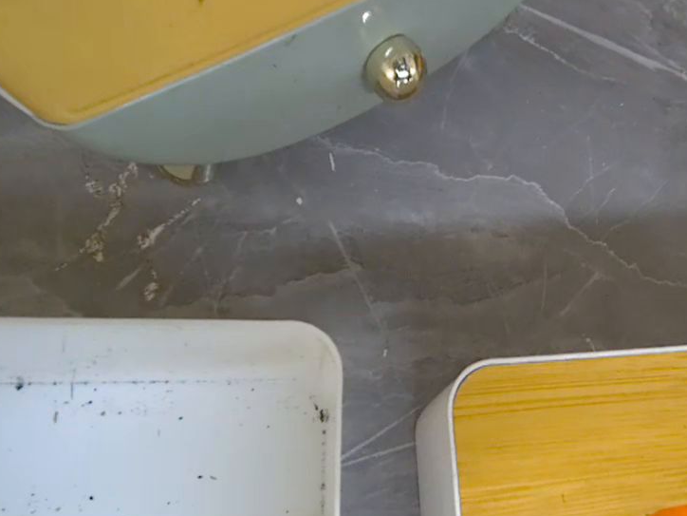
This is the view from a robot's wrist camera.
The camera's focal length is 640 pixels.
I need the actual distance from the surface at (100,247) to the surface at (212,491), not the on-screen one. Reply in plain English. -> The real-world distance between the surface at (100,247) and the surface at (212,491) is approximately 102 millimeters.
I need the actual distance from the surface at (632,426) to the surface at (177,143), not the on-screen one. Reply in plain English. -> The real-world distance between the surface at (632,426) and the surface at (177,143) is approximately 168 millimeters.
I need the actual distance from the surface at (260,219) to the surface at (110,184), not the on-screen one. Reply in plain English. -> The real-world distance between the surface at (260,219) and the surface at (110,184) is approximately 59 millimeters.
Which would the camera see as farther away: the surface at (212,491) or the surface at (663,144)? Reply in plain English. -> Depth comparison of the surface at (212,491) and the surface at (663,144): the farther is the surface at (663,144).
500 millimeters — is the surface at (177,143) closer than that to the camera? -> yes
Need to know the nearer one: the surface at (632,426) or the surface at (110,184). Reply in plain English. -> Out of the surface at (632,426) and the surface at (110,184), closest to the camera is the surface at (632,426).
